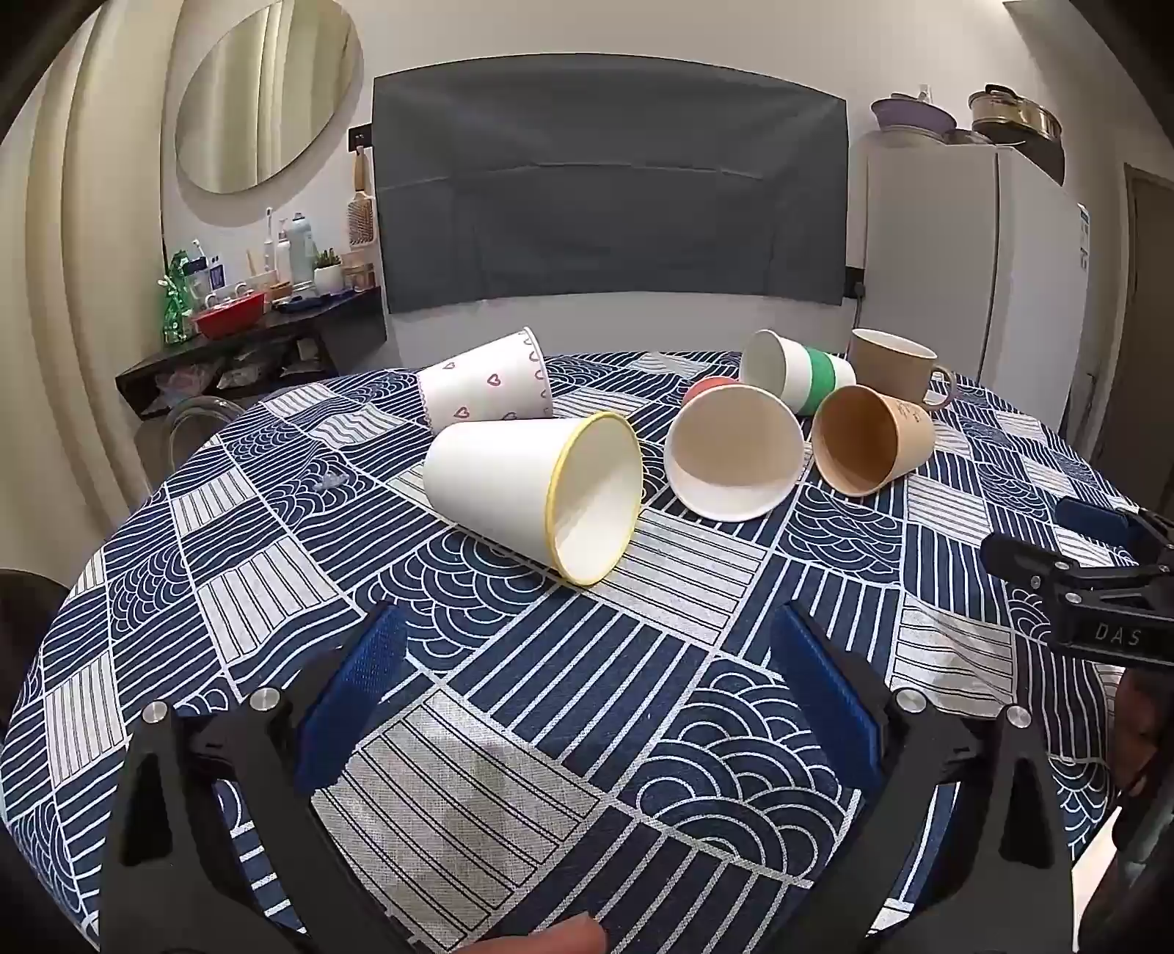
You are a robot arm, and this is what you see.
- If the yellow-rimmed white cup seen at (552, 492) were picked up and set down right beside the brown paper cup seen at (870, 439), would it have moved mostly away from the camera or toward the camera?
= away from the camera
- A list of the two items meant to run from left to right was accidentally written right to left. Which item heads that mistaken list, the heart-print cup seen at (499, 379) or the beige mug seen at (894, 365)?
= the beige mug
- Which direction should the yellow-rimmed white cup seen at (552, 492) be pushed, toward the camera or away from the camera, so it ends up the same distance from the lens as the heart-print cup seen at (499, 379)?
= away from the camera
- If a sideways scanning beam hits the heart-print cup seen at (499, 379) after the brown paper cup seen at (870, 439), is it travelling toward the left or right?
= left
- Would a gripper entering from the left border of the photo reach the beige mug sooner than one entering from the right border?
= no
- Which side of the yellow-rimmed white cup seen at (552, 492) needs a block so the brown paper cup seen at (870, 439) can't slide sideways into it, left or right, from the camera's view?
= right
